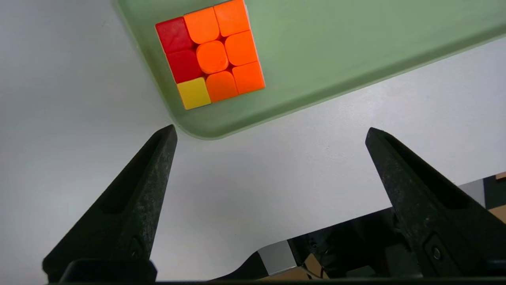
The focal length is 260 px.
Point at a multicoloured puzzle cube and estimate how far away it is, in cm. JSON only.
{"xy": [210, 54], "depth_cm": 15.8}
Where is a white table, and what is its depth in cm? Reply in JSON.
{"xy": [79, 99], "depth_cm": 22.2}
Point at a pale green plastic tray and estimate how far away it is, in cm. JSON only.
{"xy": [355, 47], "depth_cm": 21.1}
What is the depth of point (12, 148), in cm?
23.6
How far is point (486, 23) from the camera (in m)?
0.207
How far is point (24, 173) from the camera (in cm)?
24.5
